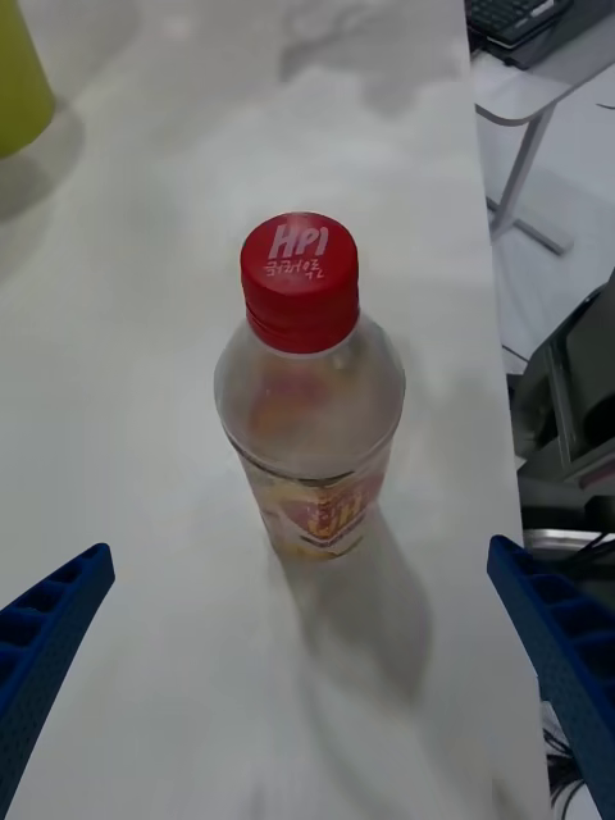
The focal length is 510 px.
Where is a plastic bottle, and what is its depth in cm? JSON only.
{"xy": [313, 405], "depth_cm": 15.1}
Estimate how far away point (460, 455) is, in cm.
31.8
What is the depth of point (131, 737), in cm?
25.0
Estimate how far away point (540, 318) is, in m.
1.368
